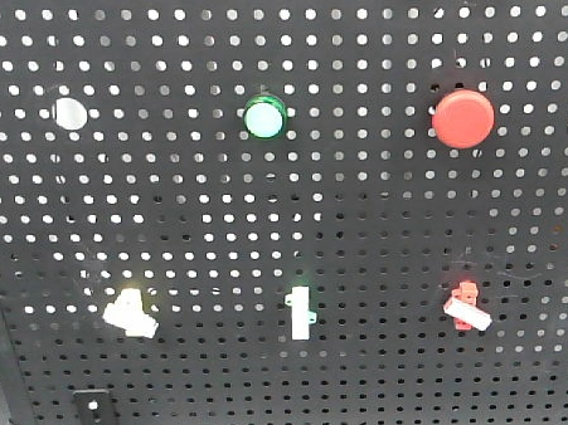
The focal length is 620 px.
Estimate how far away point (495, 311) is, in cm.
48.4
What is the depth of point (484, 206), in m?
0.443
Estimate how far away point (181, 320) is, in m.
0.481
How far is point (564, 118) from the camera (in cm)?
41.7
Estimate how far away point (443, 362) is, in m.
0.507
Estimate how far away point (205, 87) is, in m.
0.397
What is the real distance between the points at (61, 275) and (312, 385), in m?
0.215
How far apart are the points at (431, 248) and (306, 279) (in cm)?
9.7
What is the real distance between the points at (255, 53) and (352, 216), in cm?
13.3
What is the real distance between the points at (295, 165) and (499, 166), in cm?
14.1
